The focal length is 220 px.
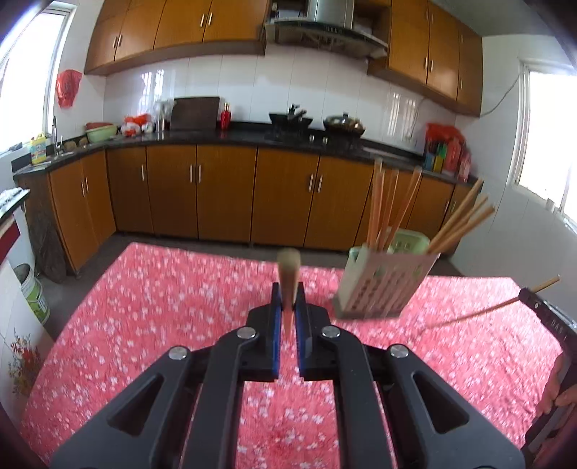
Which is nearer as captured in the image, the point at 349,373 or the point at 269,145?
the point at 349,373

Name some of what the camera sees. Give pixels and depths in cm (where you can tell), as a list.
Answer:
- red floral tablecloth (145, 306): 28.9 cm
- perforated beige utensil holder (378, 284): 29.7 cm
- bucket (31, 291)
- wooden chopstick (289, 264)

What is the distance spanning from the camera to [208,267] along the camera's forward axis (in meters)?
0.400

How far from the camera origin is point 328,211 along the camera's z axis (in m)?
1.470

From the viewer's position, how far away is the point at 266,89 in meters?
1.514

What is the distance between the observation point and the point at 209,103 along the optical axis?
1.481 meters

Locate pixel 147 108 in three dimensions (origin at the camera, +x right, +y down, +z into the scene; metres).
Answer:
(-1.275, -1.154, 1.466)

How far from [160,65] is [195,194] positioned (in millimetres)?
1355

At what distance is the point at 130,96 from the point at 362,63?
6.996 ft

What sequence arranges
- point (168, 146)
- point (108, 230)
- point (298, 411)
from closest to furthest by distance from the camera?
point (298, 411)
point (168, 146)
point (108, 230)

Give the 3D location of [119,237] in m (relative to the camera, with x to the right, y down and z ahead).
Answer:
(-1.340, 0.018, 1.400)

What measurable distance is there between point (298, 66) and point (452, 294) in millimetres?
1852

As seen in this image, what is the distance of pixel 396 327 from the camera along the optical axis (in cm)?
32.7

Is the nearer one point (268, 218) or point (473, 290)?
point (473, 290)

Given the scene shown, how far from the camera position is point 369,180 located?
4.483 ft

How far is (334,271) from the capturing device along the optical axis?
1.452ft

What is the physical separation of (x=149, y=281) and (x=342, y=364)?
38.6 centimetres

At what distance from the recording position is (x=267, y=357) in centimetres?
6.8
